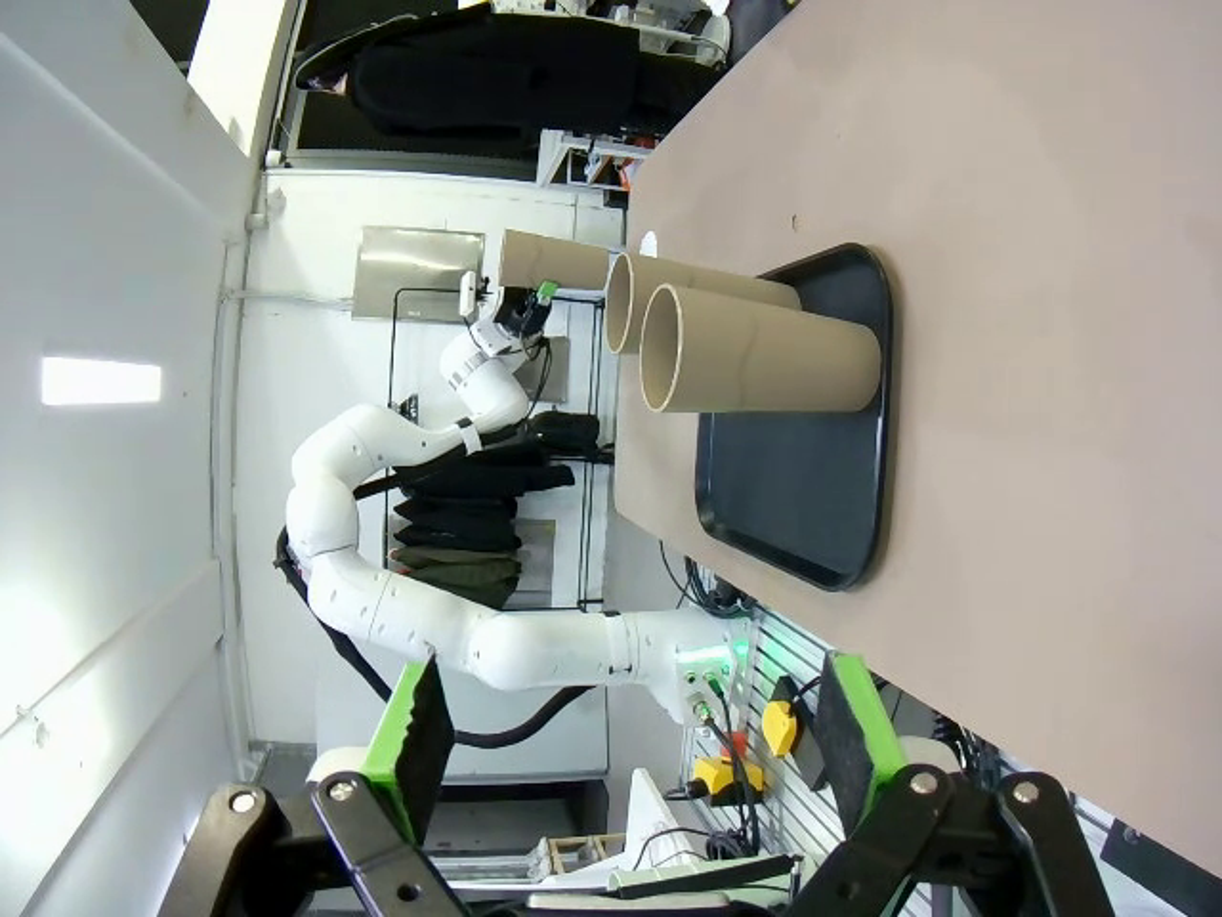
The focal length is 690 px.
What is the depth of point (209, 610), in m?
3.513
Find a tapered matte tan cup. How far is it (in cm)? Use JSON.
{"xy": [718, 352], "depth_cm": 42.0}
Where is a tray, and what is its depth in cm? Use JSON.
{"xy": [787, 482], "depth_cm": 60.3}
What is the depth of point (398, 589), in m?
0.916
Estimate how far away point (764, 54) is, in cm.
63.4
